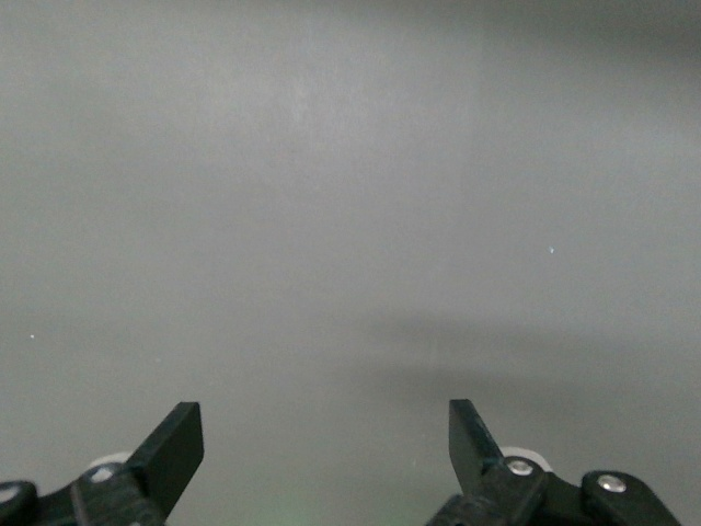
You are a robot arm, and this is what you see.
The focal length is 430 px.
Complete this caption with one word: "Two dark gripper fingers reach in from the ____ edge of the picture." bottom
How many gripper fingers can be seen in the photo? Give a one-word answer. Two
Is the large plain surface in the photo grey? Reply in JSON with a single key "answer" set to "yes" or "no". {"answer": "yes"}
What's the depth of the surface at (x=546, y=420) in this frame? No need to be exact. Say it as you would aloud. Fifty-seven centimetres.
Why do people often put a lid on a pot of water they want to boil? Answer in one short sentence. A lid traps heat, so the water boils sooner.
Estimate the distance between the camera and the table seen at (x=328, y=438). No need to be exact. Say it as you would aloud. Fifty-nine centimetres.
